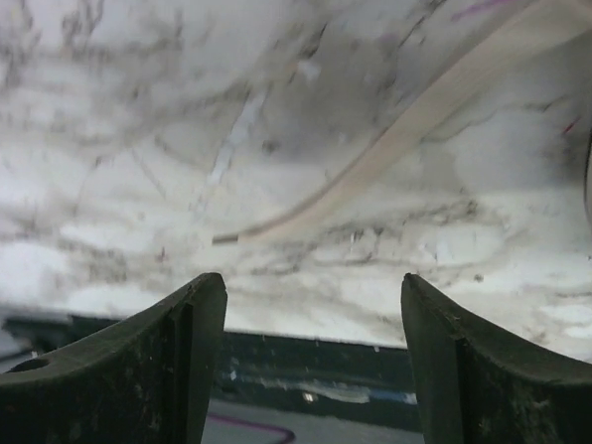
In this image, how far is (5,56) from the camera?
0.177 meters

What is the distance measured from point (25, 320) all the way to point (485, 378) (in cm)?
42.3

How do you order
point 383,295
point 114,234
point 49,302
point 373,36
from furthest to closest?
point 49,302, point 114,234, point 383,295, point 373,36

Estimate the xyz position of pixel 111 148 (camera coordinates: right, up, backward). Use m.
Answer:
(-0.081, 0.033, -0.198)

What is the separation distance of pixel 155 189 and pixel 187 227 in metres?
0.026

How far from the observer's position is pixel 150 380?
9.0 centimetres

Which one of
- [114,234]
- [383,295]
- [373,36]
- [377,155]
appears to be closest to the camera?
[373,36]

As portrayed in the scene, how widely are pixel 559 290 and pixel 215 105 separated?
164mm

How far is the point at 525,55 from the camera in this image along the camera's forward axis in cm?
11.8

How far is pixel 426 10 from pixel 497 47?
23mm

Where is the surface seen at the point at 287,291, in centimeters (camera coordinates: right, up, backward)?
(-0.4, -3.9, -24.3)

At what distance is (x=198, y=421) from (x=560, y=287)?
156 millimetres

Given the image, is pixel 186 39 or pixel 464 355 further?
pixel 186 39

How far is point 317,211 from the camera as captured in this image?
18.9 cm

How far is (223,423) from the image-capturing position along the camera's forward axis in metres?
0.460

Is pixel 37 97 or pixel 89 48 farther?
pixel 37 97

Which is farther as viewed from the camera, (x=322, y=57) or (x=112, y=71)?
(x=112, y=71)

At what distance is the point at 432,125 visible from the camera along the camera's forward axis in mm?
143

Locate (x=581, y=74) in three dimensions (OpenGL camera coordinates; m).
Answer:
(0.081, 0.042, -0.117)

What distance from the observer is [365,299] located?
227mm

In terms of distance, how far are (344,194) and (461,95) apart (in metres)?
0.062

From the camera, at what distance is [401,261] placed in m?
0.197

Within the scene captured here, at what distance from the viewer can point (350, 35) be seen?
0.130 metres
